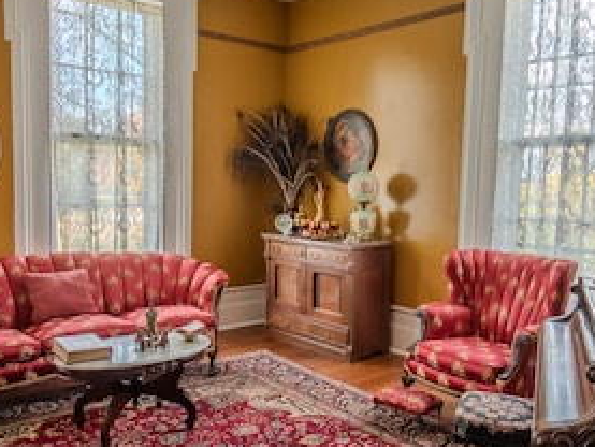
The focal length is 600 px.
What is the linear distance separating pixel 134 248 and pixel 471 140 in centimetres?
302

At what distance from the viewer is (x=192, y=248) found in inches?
224

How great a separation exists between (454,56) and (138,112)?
272cm

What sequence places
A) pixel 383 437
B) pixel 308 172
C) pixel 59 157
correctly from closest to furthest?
1. pixel 383 437
2. pixel 59 157
3. pixel 308 172

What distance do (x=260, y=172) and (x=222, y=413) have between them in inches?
119

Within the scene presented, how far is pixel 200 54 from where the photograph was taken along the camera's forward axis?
18.5ft

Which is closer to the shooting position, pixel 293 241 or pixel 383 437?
pixel 383 437

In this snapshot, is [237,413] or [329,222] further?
[329,222]

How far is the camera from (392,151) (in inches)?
205

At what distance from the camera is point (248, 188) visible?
6097 millimetres

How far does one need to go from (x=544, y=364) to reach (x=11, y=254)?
4112 mm

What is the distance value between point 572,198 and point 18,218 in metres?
4.10

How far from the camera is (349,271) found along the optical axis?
4849 mm

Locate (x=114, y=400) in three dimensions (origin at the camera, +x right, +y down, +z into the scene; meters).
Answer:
(-0.97, 0.95, 3.18)

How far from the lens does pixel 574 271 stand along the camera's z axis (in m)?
3.73

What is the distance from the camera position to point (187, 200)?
5.62 m

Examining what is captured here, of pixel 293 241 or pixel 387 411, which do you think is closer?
pixel 387 411

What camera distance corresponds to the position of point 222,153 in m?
5.88

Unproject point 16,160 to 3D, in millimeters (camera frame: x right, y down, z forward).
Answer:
(-2146, -480, 4647)

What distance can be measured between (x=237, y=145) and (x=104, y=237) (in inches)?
63.4

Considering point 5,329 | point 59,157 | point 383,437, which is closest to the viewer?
point 383,437

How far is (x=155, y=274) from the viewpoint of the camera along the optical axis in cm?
489

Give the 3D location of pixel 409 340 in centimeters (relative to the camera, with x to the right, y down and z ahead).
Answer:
(96, 100, 502)
